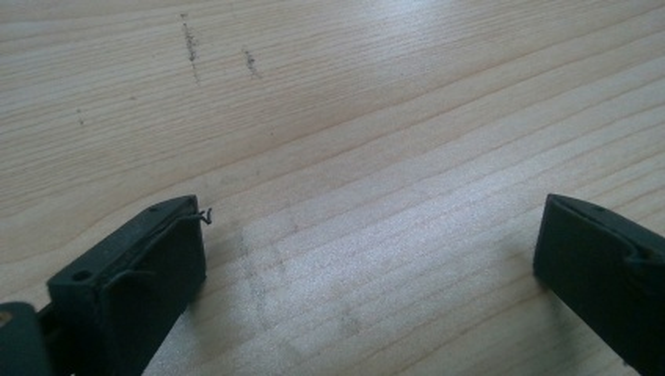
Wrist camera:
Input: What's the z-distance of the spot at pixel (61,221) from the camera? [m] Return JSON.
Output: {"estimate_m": 0.10}
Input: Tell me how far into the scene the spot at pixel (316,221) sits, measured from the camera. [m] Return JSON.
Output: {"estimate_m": 0.10}
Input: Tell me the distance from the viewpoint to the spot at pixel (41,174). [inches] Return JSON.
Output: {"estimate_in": 4}
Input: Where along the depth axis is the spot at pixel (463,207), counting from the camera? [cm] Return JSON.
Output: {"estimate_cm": 11}
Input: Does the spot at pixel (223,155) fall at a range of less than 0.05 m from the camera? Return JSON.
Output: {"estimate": false}
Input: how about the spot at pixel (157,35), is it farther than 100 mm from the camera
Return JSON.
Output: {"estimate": true}
